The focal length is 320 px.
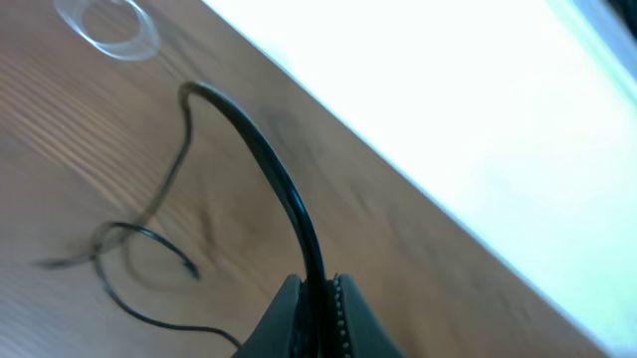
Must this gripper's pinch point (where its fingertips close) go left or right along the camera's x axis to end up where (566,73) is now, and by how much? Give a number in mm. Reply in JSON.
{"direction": "right", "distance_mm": 310}

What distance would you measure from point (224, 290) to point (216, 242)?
0.213ft

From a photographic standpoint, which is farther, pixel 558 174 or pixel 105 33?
pixel 558 174

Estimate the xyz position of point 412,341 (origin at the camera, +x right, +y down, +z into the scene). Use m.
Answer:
(0.154, 0.274, 0.542)

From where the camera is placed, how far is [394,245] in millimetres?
590

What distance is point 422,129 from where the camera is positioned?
0.555 metres

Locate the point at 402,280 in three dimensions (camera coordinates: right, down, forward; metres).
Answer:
(0.145, 0.180, 0.573)

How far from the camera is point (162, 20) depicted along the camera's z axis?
0.503 meters

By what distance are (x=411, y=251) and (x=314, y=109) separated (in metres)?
0.320

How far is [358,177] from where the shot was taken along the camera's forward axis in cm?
59.9

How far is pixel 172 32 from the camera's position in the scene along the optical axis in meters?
0.505

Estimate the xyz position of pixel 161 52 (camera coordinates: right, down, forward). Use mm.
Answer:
(-241, -193, 485)

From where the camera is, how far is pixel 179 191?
43.5 cm

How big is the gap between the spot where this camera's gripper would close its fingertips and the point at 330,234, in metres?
0.439

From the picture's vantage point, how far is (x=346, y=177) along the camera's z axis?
585 mm

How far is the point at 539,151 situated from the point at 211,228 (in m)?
0.501

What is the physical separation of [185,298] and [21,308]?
15.5 cm

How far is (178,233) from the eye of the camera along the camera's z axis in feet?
1.371

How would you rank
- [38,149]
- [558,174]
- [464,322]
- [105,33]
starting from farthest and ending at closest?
[464,322]
[558,174]
[105,33]
[38,149]

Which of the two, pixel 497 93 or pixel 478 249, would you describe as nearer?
pixel 497 93

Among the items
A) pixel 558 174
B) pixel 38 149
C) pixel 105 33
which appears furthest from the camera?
pixel 558 174

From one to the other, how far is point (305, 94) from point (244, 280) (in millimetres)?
343

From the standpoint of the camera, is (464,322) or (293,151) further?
(464,322)

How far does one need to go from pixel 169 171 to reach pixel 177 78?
0.151 metres

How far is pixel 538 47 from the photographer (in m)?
0.394

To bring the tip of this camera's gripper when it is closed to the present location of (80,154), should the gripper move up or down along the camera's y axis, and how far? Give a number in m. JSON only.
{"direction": "up", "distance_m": 0.064}

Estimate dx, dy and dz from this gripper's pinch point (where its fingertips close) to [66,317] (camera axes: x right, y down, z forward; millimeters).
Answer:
(-268, 112, 242)
